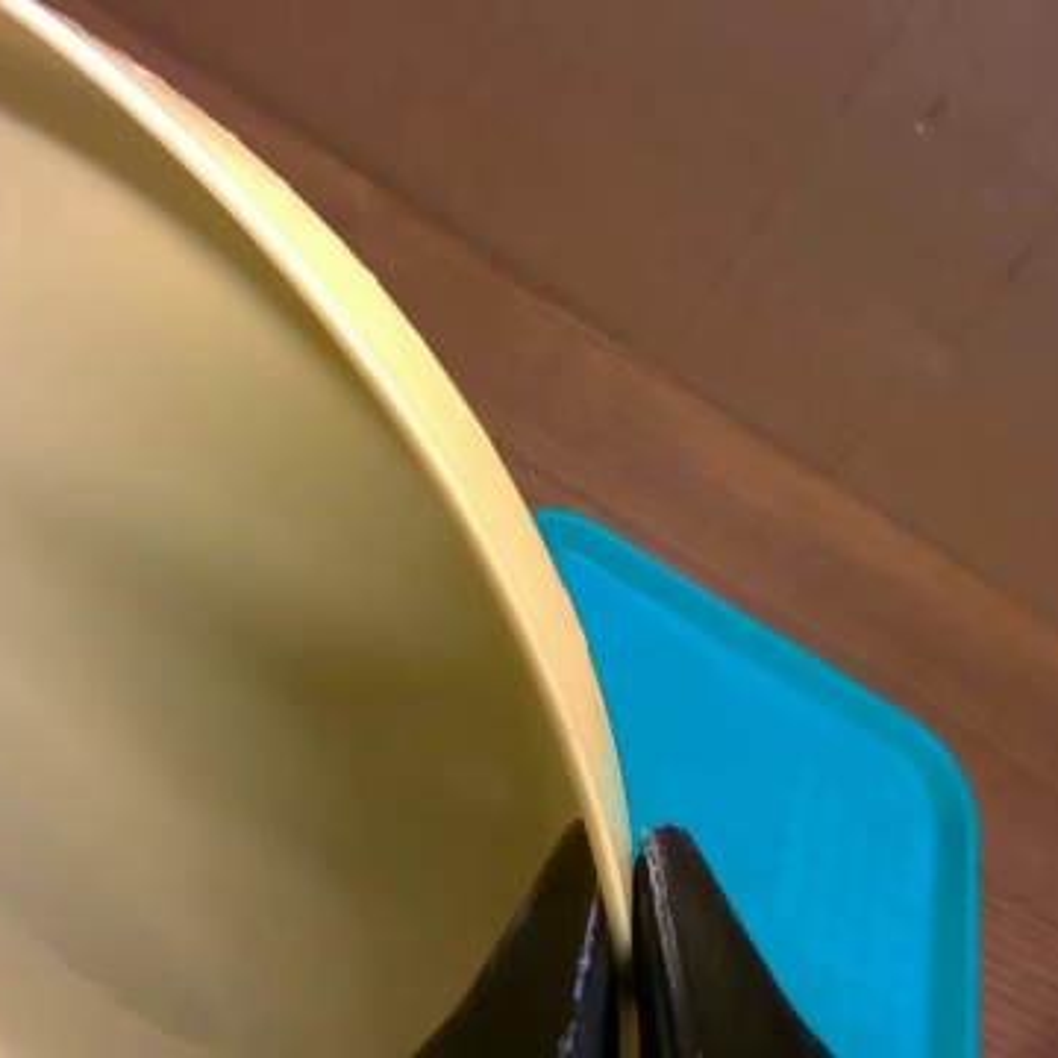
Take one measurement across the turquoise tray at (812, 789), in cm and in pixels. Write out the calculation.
Real span ≈ 31.2 cm
Opposite edges: (543, 512), (974, 997)
Span in pixels = sqrt((974 - 543)^2 + (997 - 512)^2) = 649 px
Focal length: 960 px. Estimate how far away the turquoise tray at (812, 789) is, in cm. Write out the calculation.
Depth = focal length * real span / span in pixels = 960 * 31.2 / 649 = 46.2 cm
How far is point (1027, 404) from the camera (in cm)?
62.3
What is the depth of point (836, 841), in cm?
47.5
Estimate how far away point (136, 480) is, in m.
0.117
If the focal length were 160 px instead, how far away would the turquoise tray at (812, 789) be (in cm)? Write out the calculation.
Depth = focal length * real span / span in pixels = 160 * 31.2 / 649 = 7.7 cm
